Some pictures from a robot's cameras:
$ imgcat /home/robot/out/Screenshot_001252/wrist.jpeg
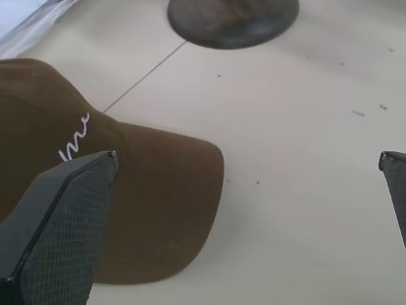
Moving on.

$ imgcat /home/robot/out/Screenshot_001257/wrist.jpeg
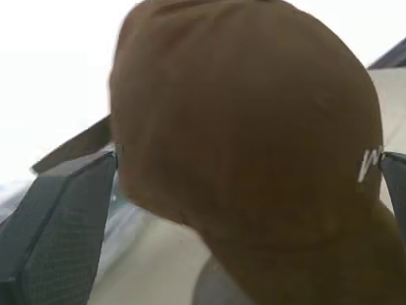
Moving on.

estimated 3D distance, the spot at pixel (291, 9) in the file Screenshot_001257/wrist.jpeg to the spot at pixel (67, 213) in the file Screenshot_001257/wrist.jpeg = 11.0 centimeters.
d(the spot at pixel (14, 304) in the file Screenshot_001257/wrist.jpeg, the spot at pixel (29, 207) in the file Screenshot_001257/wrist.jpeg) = 1.6 centimeters.
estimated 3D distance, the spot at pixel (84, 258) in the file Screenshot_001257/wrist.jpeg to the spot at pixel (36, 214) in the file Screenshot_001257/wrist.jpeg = 1.8 centimeters.
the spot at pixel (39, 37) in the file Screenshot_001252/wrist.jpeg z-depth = 44.8 centimeters.
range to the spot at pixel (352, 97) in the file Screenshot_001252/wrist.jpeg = 33.8 centimeters.
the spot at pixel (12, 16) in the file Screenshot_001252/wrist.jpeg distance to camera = 45.3 centimeters.
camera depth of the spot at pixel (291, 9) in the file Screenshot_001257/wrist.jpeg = 14.2 centimeters.
